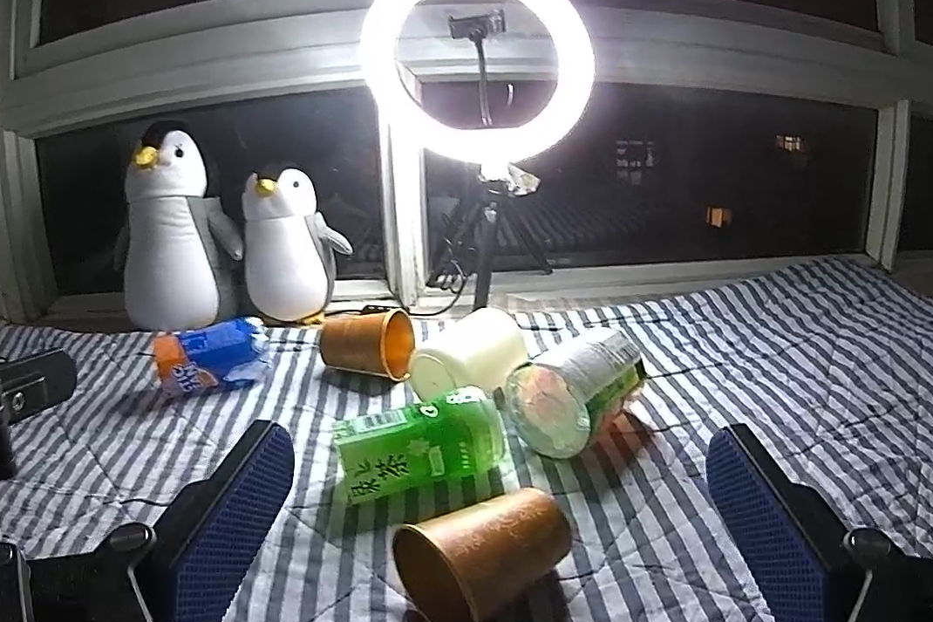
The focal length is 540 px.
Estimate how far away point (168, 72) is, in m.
0.632
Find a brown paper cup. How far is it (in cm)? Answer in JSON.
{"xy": [483, 561], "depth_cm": 24.9}
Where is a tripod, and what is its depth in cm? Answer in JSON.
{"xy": [479, 59], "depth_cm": 61.4}
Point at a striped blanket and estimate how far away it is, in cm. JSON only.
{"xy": [845, 413], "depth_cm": 43.4}
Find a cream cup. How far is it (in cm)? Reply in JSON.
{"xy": [470, 356], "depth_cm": 47.4}
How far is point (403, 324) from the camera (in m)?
0.564
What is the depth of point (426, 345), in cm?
48.1
